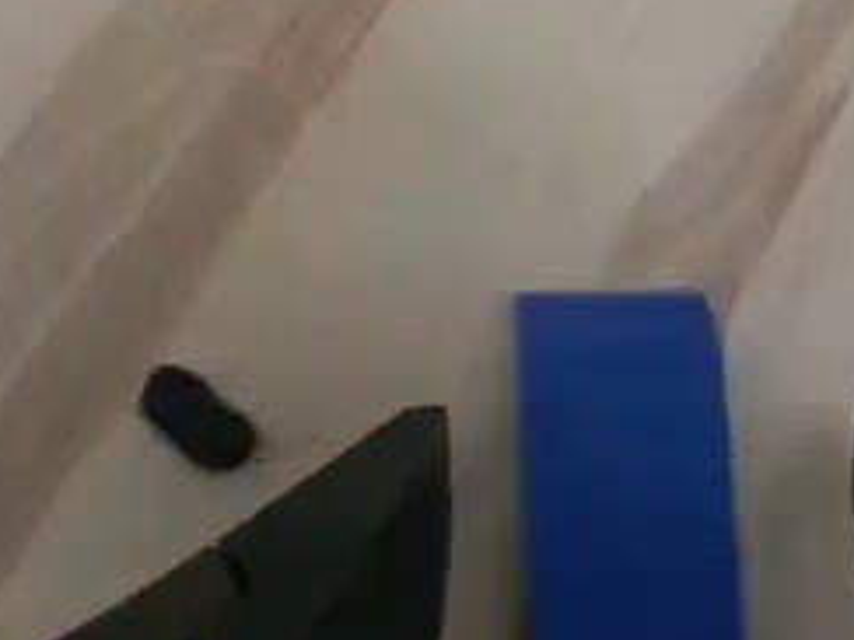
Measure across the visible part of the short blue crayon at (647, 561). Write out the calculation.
Actual size ≈ 1.9 cm
Endpoints: (522, 568), (739, 557)
Apparent size = √((739 − 522)² + (568 − 557)²) = 217 px
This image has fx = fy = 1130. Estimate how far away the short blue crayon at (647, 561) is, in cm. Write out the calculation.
Depth = focal length × actual size / apparent size = 1130 × 1.9 / 217 = 9.9 cm
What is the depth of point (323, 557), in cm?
7.2
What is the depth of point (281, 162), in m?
0.114
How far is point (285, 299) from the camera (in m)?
0.111
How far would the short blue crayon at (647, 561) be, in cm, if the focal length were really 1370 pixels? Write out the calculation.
Depth = focal length × actual size / apparent size = 1370 × 1.9 / 217 = 12.0 cm
